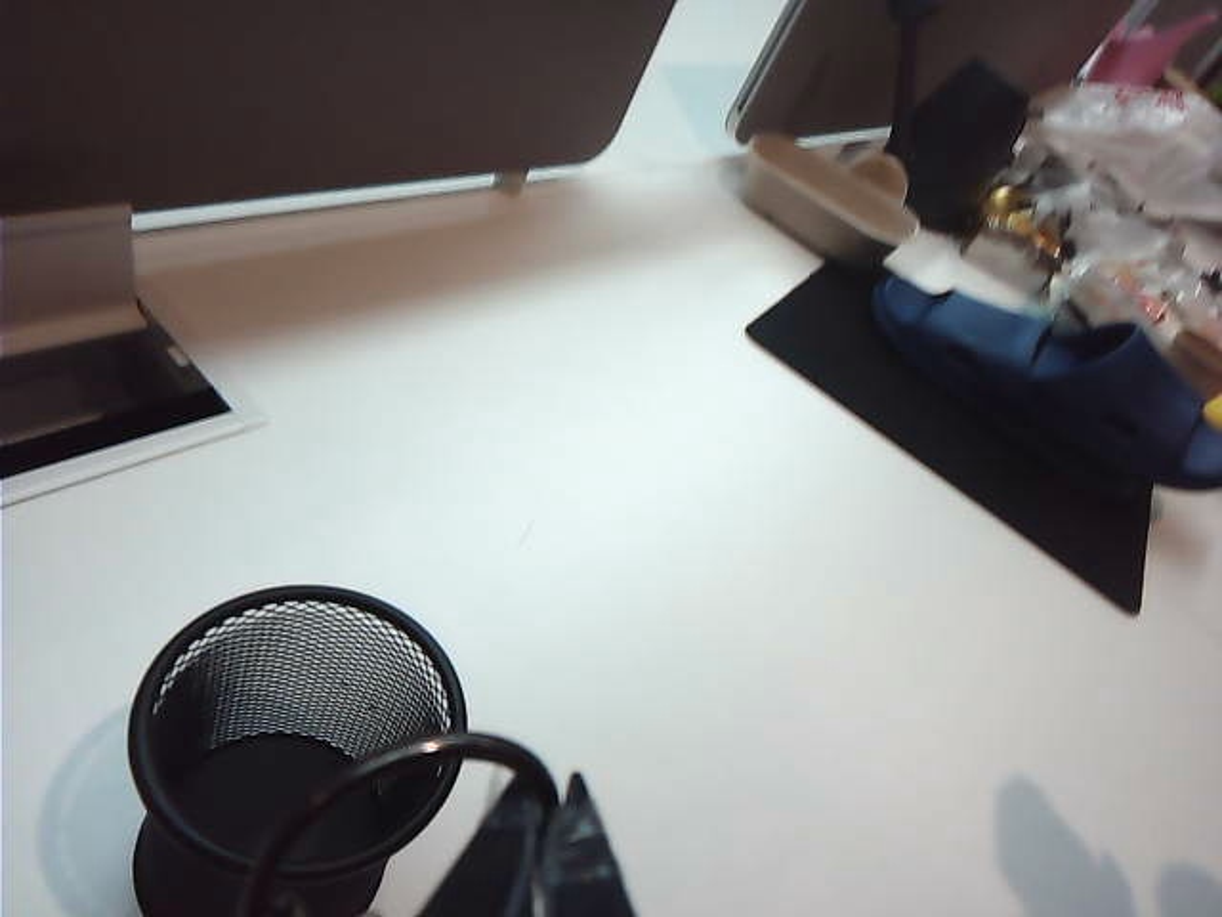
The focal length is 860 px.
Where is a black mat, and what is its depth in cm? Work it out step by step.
Pixel: (955, 449)
Endpoints: (791, 291), (1145, 551)
Size in pixels = √((1145 - 791)² + (551 - 291)²) = 439 px
Physical size ≈ 36.2 cm
Distance from the camera = focal length × physical size / size in pixels = 860 × 36.2 / 439 = 70.9 cm
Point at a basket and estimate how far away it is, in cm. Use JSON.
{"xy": [296, 734], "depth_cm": 33.5}
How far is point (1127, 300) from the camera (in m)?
0.894
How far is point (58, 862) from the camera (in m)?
0.284
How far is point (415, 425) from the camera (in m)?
0.485
